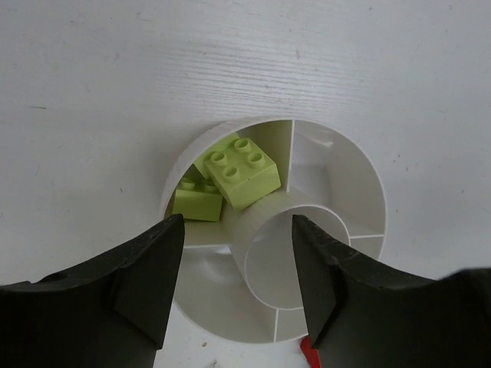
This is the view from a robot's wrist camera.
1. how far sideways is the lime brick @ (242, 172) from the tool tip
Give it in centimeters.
About 0.3 centimeters to the right, I think.
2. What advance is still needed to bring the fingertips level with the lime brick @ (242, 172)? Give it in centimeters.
Something like 2.9 centimeters.
